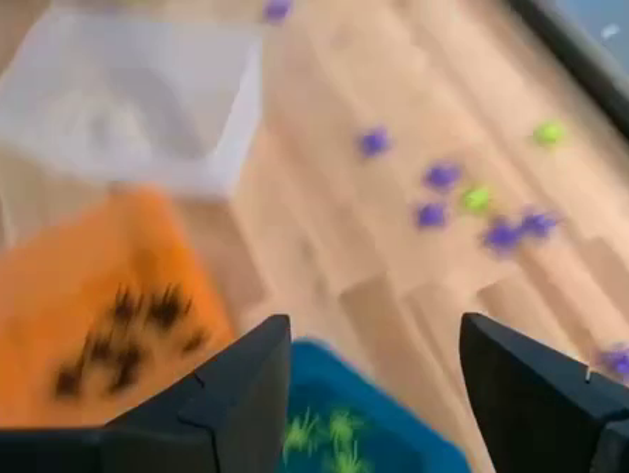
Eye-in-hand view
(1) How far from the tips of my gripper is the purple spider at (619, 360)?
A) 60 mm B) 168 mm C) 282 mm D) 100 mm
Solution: C)
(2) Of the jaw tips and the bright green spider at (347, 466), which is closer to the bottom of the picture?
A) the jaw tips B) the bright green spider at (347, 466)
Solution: B)
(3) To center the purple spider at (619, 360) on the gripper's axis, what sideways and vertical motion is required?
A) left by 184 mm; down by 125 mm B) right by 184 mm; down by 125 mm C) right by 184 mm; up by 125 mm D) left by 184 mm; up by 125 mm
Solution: B)
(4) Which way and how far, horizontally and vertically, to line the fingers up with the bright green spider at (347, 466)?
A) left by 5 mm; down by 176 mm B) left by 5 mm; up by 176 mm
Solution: A)
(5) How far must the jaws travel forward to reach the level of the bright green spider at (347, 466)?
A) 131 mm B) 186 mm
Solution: A)
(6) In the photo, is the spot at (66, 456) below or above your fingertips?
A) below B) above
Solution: A)
